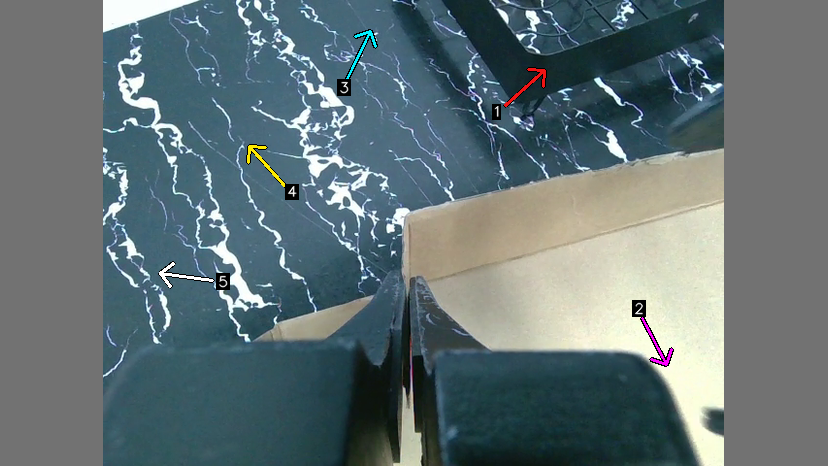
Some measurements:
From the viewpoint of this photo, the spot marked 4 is 31.6 centimetres away.
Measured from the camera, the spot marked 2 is 21.3 centimetres away.
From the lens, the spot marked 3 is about 36.7 centimetres away.
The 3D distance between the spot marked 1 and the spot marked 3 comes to 18.4 centimetres.
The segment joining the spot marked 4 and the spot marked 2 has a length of 33.6 centimetres.
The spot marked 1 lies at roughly 27.4 centimetres from the camera.
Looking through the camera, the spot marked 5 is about 27.5 centimetres away.
